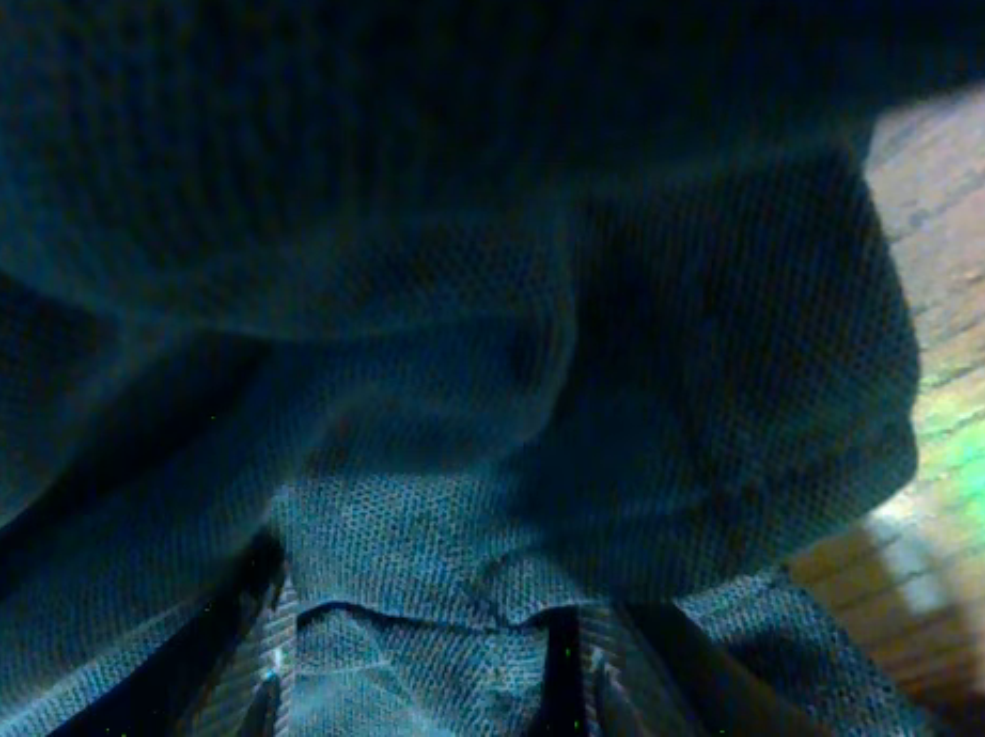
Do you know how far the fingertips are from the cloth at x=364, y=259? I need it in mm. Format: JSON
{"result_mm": 54}
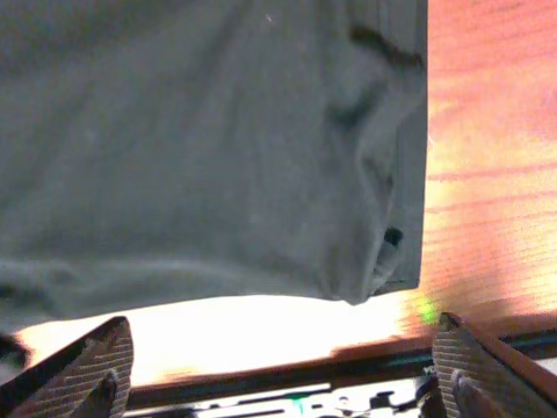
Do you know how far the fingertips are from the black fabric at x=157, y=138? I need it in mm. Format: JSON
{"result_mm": 177}
